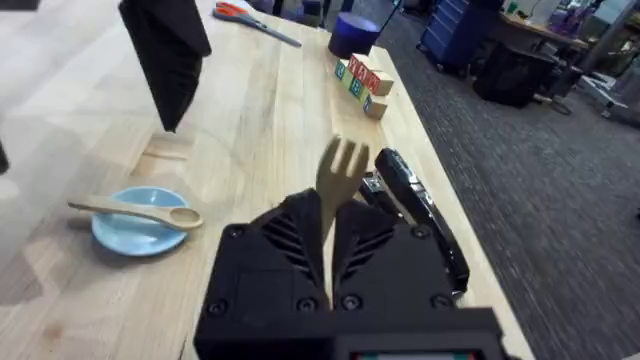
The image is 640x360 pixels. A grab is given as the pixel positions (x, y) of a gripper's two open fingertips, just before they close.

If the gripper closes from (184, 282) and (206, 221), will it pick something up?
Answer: No

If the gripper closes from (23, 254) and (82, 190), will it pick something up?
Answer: No

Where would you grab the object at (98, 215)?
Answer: [[112, 281], [154, 200]]

